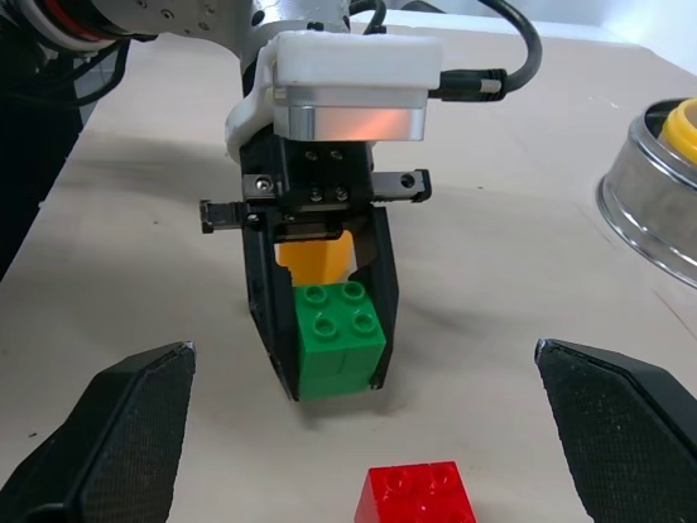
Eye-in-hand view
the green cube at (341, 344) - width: 3.2 centimetres
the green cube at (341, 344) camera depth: 18.4 centimetres
